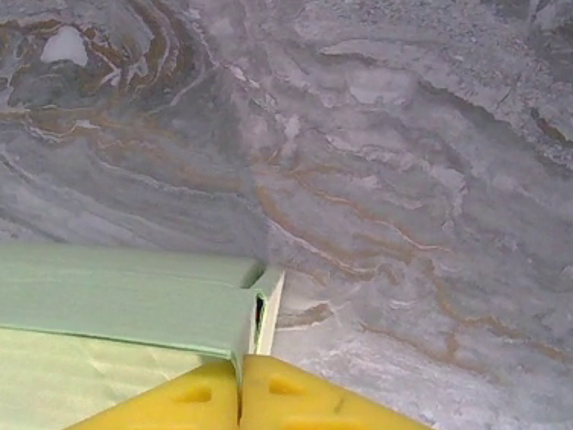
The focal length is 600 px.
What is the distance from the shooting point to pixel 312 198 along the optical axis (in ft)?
0.735

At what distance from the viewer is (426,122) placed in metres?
0.225

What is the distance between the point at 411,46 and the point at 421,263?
0.083 metres

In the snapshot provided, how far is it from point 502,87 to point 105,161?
155 mm

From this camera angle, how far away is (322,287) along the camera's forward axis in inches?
8.60

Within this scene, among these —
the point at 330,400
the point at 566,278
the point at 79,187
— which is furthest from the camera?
the point at 79,187

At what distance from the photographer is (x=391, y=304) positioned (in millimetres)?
216

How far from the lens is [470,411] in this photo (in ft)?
0.683

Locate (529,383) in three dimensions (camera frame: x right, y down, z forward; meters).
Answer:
(0.080, 0.055, 0.208)

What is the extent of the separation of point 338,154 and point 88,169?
9.9 centimetres

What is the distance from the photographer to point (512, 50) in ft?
0.743

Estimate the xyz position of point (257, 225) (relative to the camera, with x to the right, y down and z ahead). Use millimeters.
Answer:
(-11, 4, 224)

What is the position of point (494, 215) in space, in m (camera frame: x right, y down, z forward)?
(0.073, 0.000, 0.218)

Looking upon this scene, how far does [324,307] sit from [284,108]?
0.252 feet

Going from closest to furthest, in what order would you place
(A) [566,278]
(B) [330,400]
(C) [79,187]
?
(B) [330,400] → (A) [566,278] → (C) [79,187]

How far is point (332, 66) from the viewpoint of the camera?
23.1 cm

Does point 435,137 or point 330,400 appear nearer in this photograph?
point 330,400

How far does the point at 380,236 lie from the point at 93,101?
0.128 meters

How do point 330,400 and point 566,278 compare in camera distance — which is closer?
point 330,400

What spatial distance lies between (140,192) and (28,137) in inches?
2.21

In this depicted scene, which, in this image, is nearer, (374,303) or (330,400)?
(330,400)

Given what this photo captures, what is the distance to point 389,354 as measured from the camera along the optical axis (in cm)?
21.3

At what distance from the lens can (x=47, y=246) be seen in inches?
9.03
